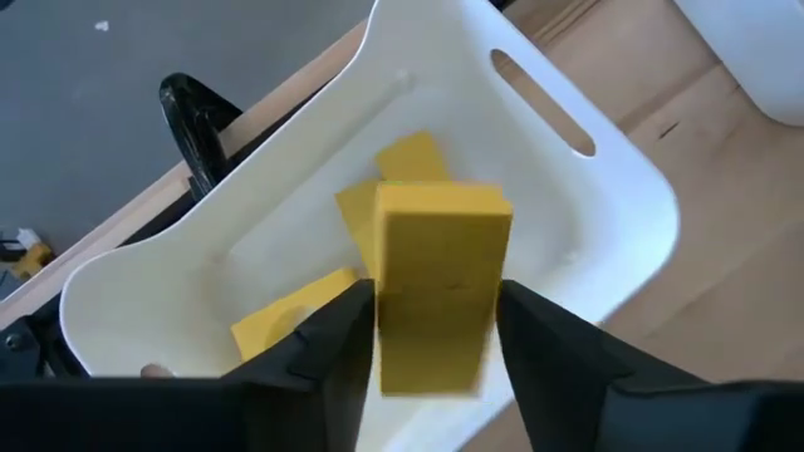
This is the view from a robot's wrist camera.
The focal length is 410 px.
| TCP to the yellow rectangular block seen at <408, 161> along tool axis | 11.1 cm |
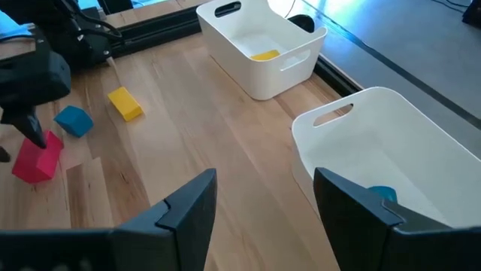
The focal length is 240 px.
| TCP to the blue cube seen at <72, 119> along tool axis | 23.1 cm |
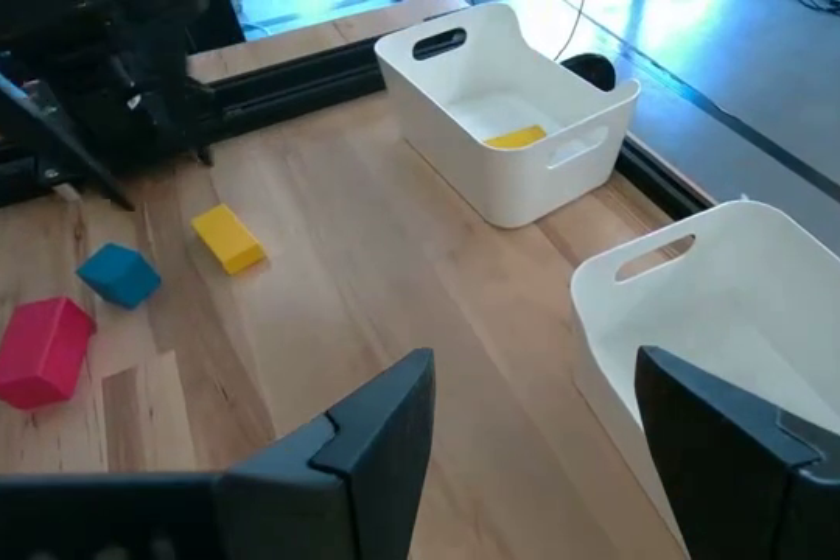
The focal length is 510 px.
| TCP to the blue cube seen at <115, 271> along tool axis | 22.3 cm |
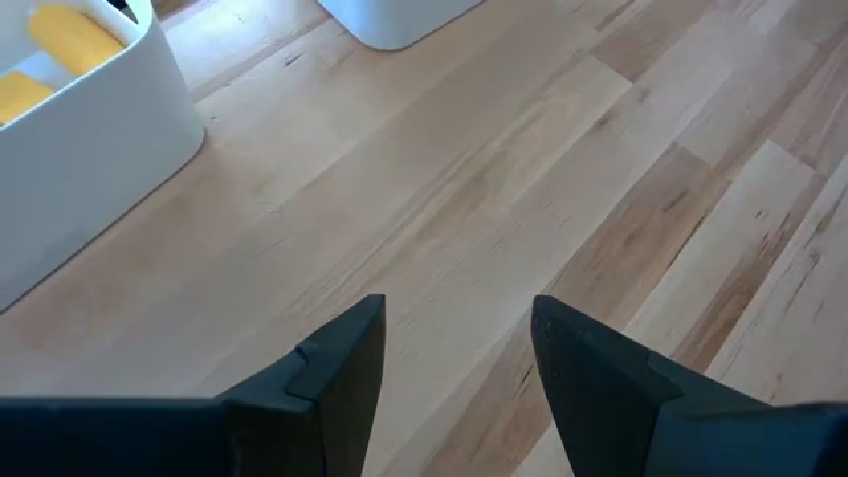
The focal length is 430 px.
| TCP to the white bin seen at <96, 146> along tool axis | 9.3 cm |
